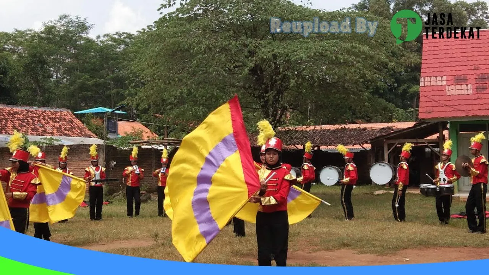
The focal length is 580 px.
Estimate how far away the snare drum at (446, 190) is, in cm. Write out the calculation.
Opposite edges: (436, 190), (454, 189)
True span ~ 37.0 cm
Span in the image = sqrt((454 - 436)**2 + (190 - 189)**2) = 18 px
Depth = focal length * true span / span in the image = 580 * 37.0 / 18 = 1192.2 cm
